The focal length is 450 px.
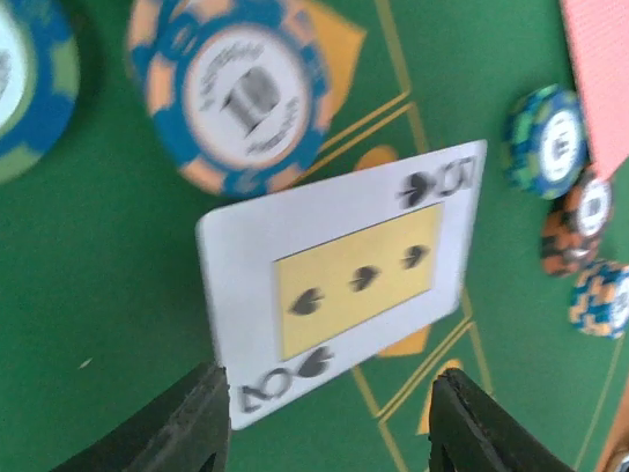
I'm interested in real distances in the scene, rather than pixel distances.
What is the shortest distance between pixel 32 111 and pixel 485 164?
14.1cm

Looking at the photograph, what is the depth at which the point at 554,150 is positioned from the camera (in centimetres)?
16.6

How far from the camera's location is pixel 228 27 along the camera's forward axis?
86mm

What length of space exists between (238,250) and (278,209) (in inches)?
0.56

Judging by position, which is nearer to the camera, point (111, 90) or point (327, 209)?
point (111, 90)

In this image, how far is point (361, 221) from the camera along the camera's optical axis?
0.132 m

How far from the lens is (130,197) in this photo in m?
0.094

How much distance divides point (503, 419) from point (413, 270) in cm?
8.5

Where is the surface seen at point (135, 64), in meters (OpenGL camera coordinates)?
(-0.032, 0.031, -0.082)

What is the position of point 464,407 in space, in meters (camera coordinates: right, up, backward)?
(0.024, -0.027, -0.071)

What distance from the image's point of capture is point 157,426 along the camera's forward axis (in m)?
0.064

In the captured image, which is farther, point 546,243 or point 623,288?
point 623,288

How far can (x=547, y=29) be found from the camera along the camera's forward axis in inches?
6.78

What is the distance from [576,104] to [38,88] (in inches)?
6.94

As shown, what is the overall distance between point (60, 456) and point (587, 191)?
0.675ft

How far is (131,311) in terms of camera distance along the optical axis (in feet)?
0.323

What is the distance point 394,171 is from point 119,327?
86mm

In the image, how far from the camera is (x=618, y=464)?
311 mm

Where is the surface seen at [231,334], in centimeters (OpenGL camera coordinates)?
(-2.0, -2.5, -11.4)

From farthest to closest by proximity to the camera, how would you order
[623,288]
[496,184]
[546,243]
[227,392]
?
[623,288]
[546,243]
[496,184]
[227,392]

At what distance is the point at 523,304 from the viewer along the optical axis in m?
0.199

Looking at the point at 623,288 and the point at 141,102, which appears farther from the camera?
the point at 623,288

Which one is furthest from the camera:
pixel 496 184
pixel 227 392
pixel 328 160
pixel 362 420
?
pixel 496 184
